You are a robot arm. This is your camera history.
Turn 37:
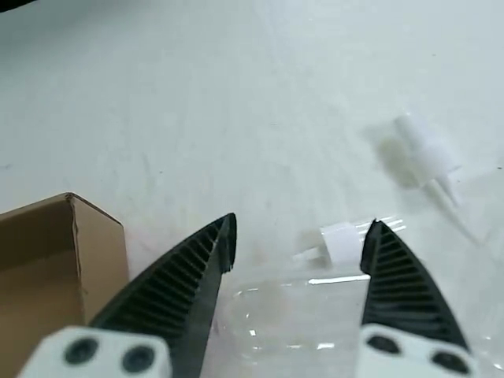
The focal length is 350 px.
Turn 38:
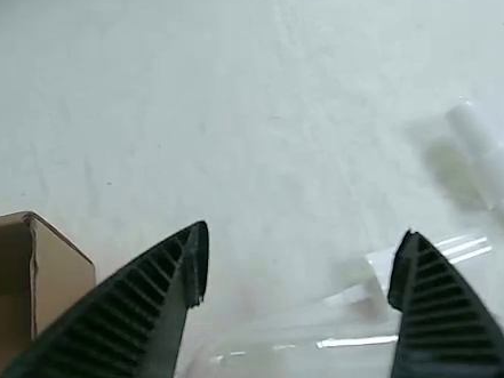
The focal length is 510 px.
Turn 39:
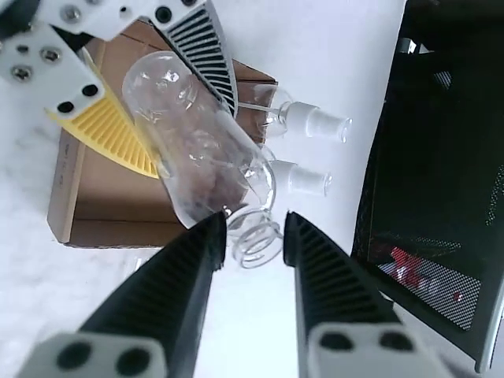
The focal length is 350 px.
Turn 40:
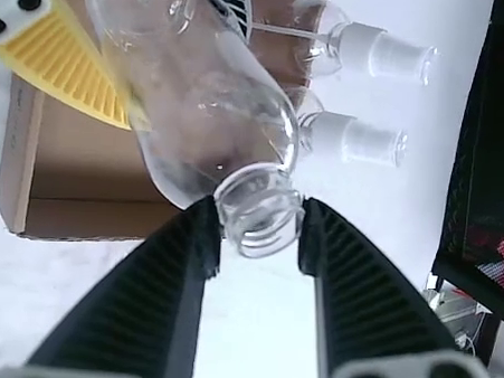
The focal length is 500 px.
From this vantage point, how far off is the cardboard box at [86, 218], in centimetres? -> 29.2 centimeters.
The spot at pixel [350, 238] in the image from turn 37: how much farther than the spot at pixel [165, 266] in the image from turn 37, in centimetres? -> by 9.7 centimeters
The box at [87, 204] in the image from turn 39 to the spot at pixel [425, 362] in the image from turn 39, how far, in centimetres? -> About 27.4 centimeters.
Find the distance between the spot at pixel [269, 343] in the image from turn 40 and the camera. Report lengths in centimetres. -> Depth: 41.3 centimeters.
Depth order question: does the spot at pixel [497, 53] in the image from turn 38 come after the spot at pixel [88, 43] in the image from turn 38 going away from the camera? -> nope
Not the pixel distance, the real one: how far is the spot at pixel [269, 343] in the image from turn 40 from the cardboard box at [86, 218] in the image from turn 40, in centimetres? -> ~19.4 centimeters
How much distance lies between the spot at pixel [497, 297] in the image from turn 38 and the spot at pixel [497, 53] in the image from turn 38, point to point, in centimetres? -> Around 12.2 centimeters.
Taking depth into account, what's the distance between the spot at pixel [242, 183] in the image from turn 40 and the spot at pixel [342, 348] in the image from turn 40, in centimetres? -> Estimated: 6.1 centimeters.
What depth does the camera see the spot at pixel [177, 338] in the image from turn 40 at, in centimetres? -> Depth: 9.4 centimeters.
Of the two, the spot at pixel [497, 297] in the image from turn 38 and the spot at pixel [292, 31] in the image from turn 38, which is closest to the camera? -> The spot at pixel [497, 297] in the image from turn 38 sits closer.
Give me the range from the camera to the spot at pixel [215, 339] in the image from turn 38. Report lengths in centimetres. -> 19.8 centimeters, roughly.
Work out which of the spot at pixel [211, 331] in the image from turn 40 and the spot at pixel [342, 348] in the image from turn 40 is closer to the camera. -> Going with the spot at pixel [342, 348] in the image from turn 40.
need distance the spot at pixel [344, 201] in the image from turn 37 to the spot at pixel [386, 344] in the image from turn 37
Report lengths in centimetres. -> Looks like 14.2 centimeters.
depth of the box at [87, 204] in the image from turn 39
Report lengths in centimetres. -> The camera is 28.6 centimeters from the box at [87, 204] in the image from turn 39.
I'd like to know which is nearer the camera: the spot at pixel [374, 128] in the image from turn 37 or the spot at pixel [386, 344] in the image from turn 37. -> Going with the spot at pixel [386, 344] in the image from turn 37.
